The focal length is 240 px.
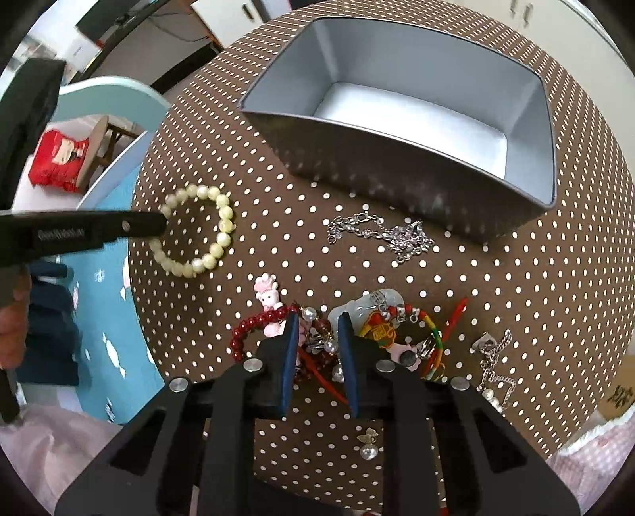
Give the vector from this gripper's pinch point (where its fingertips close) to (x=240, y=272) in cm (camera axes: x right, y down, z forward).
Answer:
(-4.6, -2.9, 0.9)

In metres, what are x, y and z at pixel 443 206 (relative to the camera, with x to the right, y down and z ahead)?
(0.056, -0.024, 0.096)

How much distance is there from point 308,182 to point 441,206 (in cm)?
7.5

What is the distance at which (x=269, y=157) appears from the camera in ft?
0.478

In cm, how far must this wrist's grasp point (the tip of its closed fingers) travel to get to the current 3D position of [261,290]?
3.8

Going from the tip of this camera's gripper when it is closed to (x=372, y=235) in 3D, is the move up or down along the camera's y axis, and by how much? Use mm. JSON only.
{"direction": "up", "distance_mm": 49}

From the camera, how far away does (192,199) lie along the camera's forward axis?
15.9cm

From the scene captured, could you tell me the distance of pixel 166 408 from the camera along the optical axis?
52mm

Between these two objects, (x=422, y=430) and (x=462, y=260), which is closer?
(x=422, y=430)

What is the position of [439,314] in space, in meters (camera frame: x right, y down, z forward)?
(0.061, 0.027, 0.109)

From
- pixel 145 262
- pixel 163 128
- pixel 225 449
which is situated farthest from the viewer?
pixel 163 128

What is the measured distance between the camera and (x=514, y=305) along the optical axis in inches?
3.85

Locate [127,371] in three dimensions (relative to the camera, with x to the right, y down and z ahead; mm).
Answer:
(-566, 333, 505)

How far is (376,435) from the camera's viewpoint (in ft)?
0.349

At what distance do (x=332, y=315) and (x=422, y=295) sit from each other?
0.154 feet

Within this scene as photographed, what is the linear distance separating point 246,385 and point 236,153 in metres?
0.148

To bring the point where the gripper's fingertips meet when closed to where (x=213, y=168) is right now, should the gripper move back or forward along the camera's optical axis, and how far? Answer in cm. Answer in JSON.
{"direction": "forward", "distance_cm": 2.8}

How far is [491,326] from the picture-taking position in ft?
0.328

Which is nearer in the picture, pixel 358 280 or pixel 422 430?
pixel 422 430

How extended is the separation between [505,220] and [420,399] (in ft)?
0.256

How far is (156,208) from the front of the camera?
170 millimetres

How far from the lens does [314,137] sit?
0.289 ft

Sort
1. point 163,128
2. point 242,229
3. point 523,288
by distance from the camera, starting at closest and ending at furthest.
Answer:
point 523,288, point 242,229, point 163,128

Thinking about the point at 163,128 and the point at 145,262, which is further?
the point at 163,128

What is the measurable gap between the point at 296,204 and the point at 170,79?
213.3 centimetres

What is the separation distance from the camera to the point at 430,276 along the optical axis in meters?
0.113
